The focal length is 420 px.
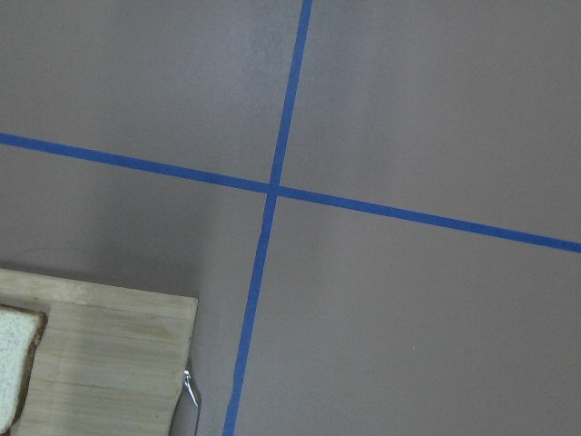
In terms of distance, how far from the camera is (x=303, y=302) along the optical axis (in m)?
0.412

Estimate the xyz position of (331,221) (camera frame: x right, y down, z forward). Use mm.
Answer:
(41, 5, 423)

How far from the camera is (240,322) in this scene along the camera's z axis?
0.404 meters

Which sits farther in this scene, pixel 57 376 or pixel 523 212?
pixel 523 212

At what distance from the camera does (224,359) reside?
39.9 cm

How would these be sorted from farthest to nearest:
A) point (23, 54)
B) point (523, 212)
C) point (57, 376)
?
point (523, 212), point (23, 54), point (57, 376)

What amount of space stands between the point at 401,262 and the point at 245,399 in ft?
0.665

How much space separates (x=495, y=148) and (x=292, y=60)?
0.771 feet

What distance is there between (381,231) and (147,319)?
9.44 inches

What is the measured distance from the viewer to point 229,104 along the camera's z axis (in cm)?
42.4

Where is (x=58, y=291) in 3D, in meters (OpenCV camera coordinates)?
(-0.206, 0.066, 0.371)

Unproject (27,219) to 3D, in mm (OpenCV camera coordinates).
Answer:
(-247, 2, 392)

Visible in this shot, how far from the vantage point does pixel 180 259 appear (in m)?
0.404

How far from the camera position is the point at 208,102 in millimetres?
422

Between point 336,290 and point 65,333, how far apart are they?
0.819 feet

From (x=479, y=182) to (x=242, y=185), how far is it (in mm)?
249

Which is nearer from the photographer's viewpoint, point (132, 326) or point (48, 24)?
point (132, 326)

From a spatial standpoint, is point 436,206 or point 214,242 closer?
point 214,242

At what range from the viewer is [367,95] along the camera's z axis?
0.440 metres

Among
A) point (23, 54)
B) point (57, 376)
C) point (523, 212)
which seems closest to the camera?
point (57, 376)

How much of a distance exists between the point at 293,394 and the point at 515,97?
1.281 feet

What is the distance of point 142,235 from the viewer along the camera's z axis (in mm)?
402

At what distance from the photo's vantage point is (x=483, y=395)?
0.422 m
